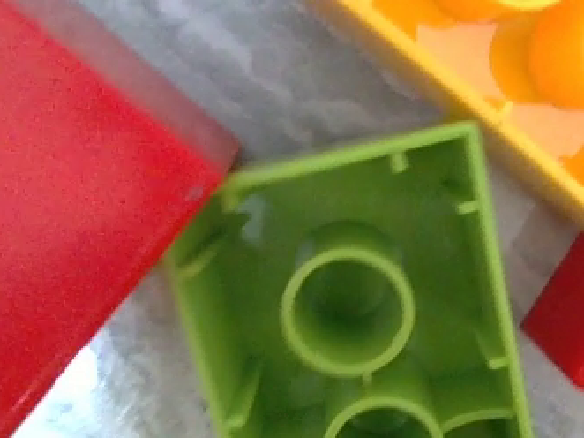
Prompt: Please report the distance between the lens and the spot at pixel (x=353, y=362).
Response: 7.0 centimeters

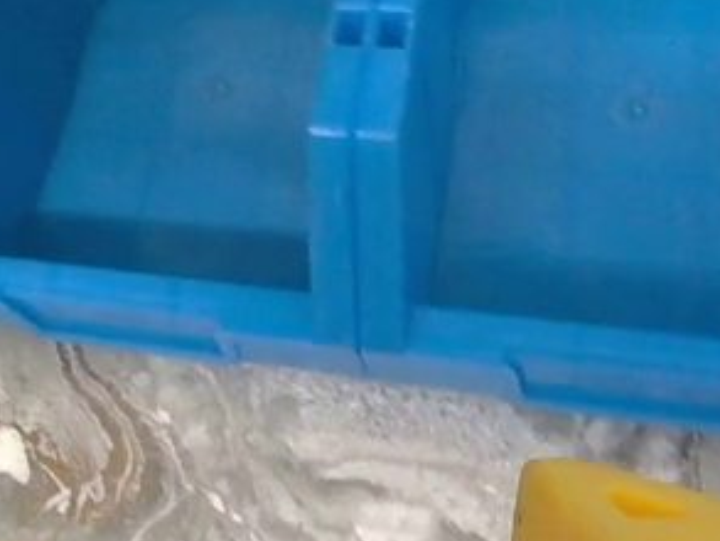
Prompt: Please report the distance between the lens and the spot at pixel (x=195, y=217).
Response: 34.8 centimeters

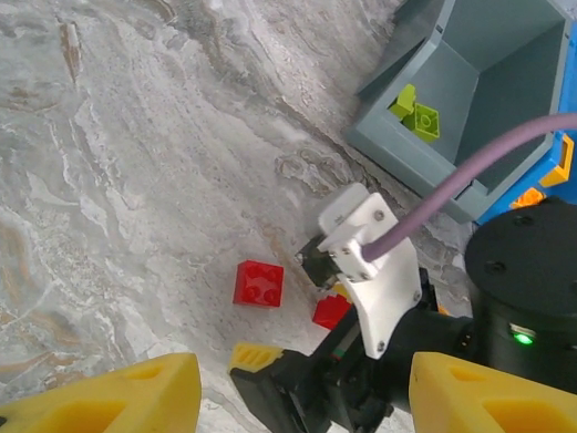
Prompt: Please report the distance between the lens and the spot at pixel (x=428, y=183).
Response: 40.0 centimeters

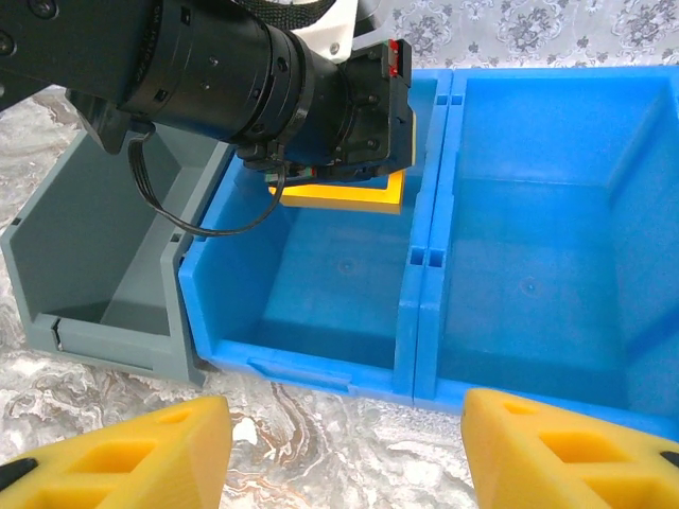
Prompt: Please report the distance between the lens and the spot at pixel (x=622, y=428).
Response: 7.0 centimeters

